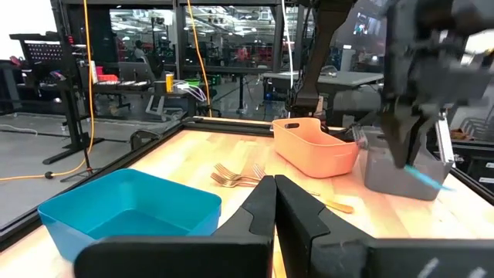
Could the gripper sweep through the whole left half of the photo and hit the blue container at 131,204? yes
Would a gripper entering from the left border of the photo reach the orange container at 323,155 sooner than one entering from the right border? no
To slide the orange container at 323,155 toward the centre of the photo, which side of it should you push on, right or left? right
